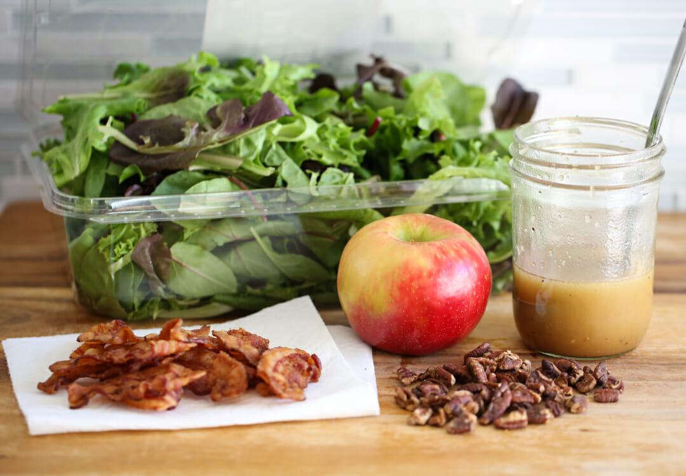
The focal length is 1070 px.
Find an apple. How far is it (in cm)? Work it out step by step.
Pixel: (413, 283)
Endpoints: (336, 283), (490, 283)
Size in the image = 490 − 336 = 154 px
True size ≈ 7.7 cm
Distance from the camera = focal length × true size ÷ size in the image = 1070 × 7.7 ÷ 154 = 53.5 cm
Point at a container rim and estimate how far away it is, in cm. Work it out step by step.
Pixel: (262, 199)
Endpoints: (42, 199), (509, 196)
Size in the image = √((509 − 42)² + (199 − 196)²) = 467 px
True size ≈ 25.1 cm
Distance from the camera = focal length × true size ÷ size in the image = 1070 × 25.1 ÷ 467 = 57.5 cm
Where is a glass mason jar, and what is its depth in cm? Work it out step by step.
Pixel: (584, 234)
Endpoints: (582, 358), (585, 117)
Size in the image = √((585 − 582)² + (358 − 117)²) = 241 px
True size ≈ 11.9 cm
Distance from the camera = focal length × true size ÷ size in the image = 1070 × 11.9 ÷ 241 = 52.8 cm
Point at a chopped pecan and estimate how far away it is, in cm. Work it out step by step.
Pixel: (497, 405)
Endpoints: (483, 424), (509, 387)
Size in the image = √((509 − 483)² + (424 − 387)²) = 45 px
True size ≈ 2.0 cm
Distance from the camera = focal length × true size ÷ size in the image = 1070 × 2.0 ÷ 45 = 47.6 cm
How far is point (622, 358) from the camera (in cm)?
54.4
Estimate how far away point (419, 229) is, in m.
0.56
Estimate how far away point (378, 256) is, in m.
0.53
